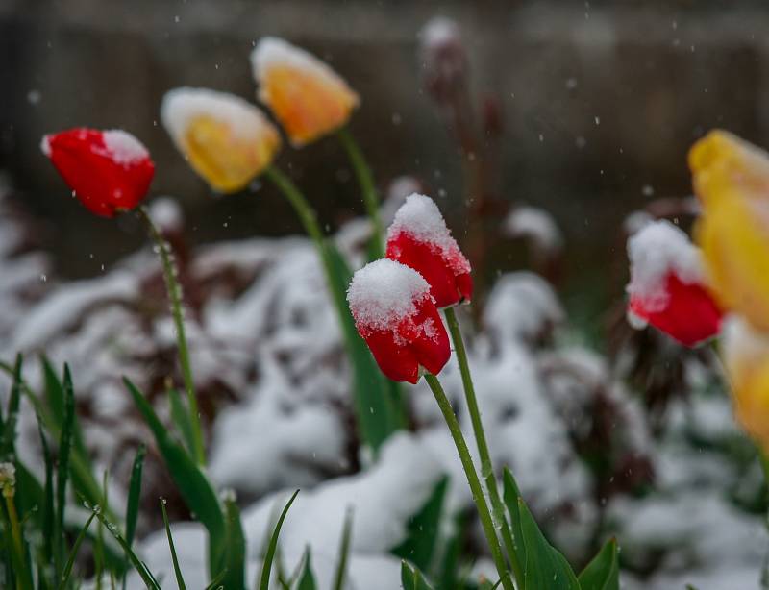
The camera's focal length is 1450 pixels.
**Question:** Straight-line distance, the slender green stalk at pixel (x=179, y=330) to the red flower head at pixel (x=398, y=320), in cm?
**Answer:** 22.6 centimetres

**Question:** Straight-line distance, the blade of grass at pixel (x=63, y=471) to the green foliage at pixel (x=186, y=480), in cm?
**Answer:** 8.6 centimetres

**Question:** Straight-line distance, the spot at pixel (x=399, y=279) to the spot at pixel (x=556, y=408), in cm?
**Answer:** 57.5 centimetres

**Question:** Straight-line distance, the spot at pixel (x=755, y=404) to the spot at pixel (x=97, y=445), in cm?
**Answer:** 73.1 centimetres

**Question:** Ranking the blade of grass at pixel (x=63, y=471) and the red flower head at pixel (x=398, y=320) by distance from the camera, which comes out farther?
**Answer:** the blade of grass

**Question:** The spot at pixel (x=556, y=408) vs the green foliage at pixel (x=186, y=480), which is nearer the lens?
**Answer:** the green foliage at pixel (x=186, y=480)

**Question:** What margin of depth does the spot at pixel (x=399, y=279) have over the spot at pixel (x=755, y=404), in cm?
**Answer:** 12.3 centimetres

